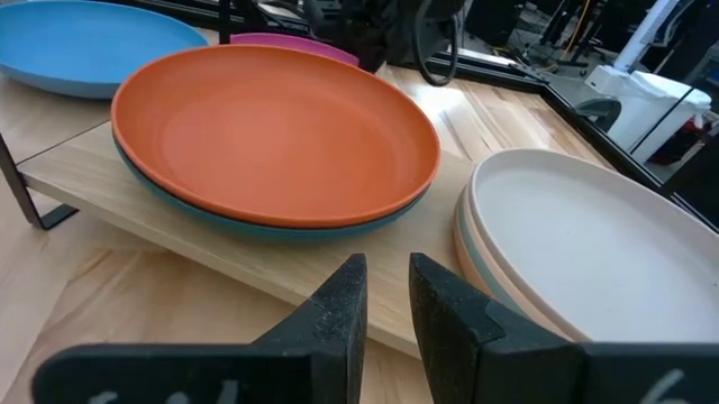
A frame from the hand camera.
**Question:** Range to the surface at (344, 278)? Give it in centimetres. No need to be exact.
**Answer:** It's about 9 centimetres away.

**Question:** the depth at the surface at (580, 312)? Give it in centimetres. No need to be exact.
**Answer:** Roughly 20 centimetres from the viewpoint.

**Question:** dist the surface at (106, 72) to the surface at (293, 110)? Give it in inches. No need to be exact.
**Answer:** 9 inches

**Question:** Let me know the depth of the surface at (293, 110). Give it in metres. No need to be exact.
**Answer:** About 0.27 metres.

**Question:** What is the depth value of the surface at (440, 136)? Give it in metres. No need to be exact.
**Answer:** The surface at (440, 136) sits about 0.44 metres away.

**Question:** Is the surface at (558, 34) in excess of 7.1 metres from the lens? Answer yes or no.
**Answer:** no

